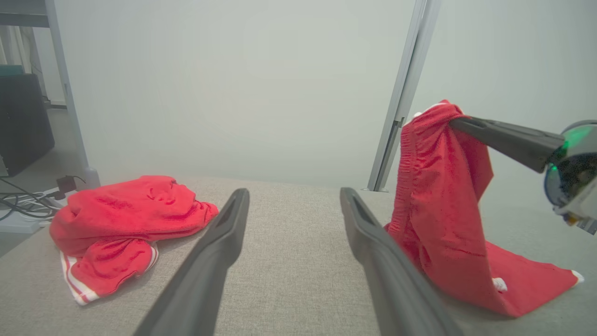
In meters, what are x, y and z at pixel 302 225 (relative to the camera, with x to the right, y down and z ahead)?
(0.007, 0.092, 0.347)

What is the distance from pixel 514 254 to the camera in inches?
13.10

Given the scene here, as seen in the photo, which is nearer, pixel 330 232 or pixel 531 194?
pixel 330 232

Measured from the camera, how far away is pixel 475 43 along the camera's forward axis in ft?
2.13

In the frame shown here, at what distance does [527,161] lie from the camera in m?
0.16

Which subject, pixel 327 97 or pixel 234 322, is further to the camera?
pixel 327 97

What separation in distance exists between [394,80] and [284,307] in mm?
674

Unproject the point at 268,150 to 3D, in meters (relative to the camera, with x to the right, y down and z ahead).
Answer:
(-0.091, -0.043, 0.733)

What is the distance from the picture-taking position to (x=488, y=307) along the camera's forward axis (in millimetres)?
230

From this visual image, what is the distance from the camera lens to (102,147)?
0.68 m

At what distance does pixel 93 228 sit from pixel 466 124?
0.36 m

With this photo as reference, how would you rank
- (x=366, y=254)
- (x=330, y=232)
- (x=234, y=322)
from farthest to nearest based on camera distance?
(x=330, y=232) → (x=234, y=322) → (x=366, y=254)

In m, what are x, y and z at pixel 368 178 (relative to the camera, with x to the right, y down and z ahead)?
(0.245, 0.050, 0.803)

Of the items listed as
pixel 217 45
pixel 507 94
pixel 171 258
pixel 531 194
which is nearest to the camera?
pixel 171 258

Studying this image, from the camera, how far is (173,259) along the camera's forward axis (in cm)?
26.4

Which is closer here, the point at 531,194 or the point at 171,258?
the point at 171,258

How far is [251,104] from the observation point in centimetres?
67.6

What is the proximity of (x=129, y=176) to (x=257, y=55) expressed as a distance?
1.807 feet

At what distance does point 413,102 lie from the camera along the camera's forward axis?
2.360 ft

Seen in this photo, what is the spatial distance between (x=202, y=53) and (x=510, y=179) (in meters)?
1.11

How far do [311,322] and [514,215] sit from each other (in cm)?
53.6

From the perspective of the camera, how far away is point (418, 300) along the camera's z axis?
5.5 centimetres

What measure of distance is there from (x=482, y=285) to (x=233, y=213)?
0.824ft
